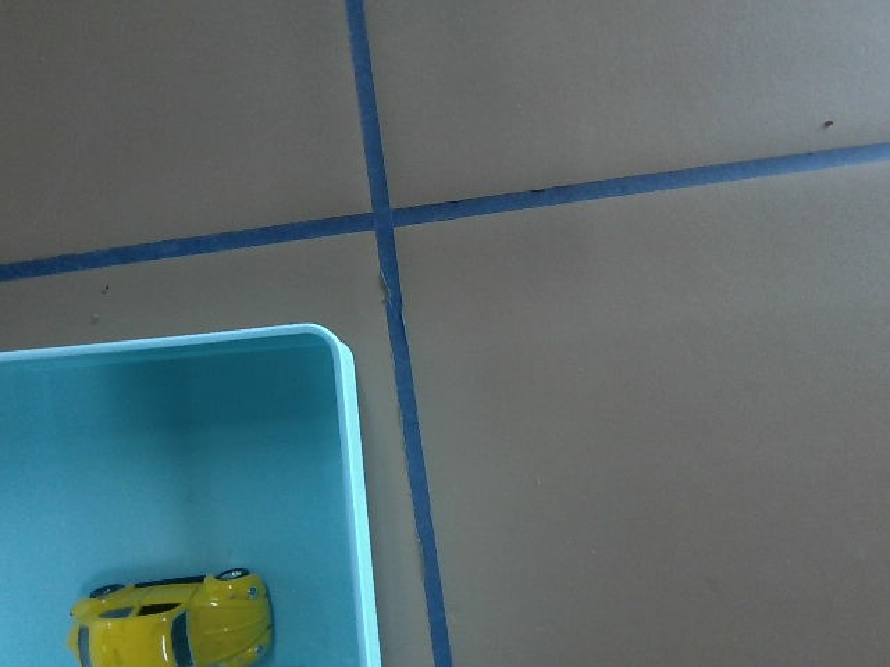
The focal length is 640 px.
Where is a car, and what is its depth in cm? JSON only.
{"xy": [205, 619], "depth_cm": 34.0}
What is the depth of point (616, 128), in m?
0.370
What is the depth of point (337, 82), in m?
0.367
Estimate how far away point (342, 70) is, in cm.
36.7
